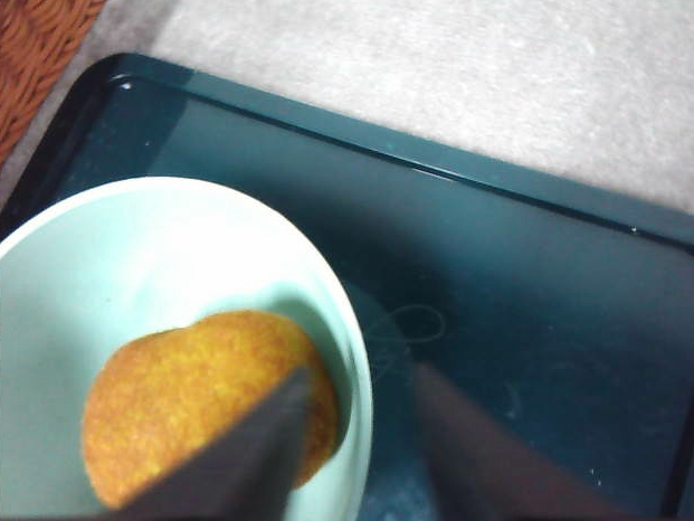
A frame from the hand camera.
What is the distance between the camera and point 541,292? A rough figure will do. Spell it out.
Answer: Sixteen centimetres.
camera to point 484,109 distance pls
A rough figure will do. Spell it out.
Answer: Eighteen centimetres.
Please compare point 85,102 and point 479,276 and say which is nearer to the camera.
Answer: Point 479,276.
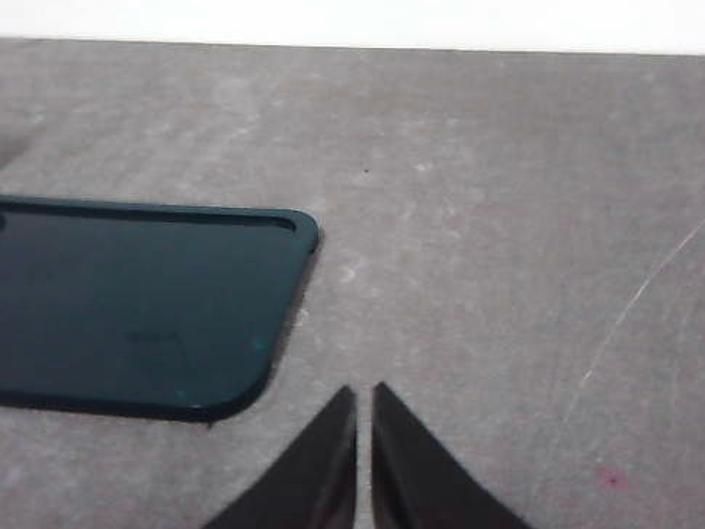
What is the distance between the camera and point 96,118? A rough figure will do. Spell it out.
Answer: Fifty-five centimetres.
camera to point 108,61 distance pls
A rough figure will do. Spell it out.
Answer: Sixty-seven centimetres.
Please compare point 390,430 and point 426,234 and say which is nearer to the camera.
Answer: Point 390,430.
